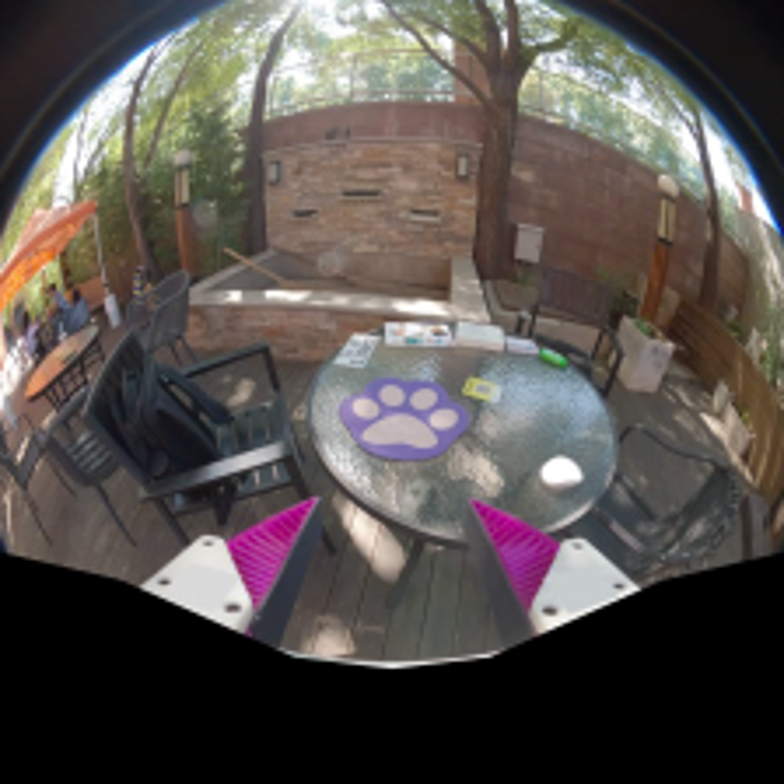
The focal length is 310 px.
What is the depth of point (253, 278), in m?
2.95
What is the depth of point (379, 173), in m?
2.77
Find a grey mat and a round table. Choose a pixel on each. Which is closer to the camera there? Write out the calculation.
Grey mat: pixel (414, 414), depth ≈ 65.8 cm
Round table: pixel (526, 474), depth ≈ 53.4 cm
Compare the depths: 53.4 < 65.8
Closer to the camera: round table
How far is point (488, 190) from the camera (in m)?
2.61
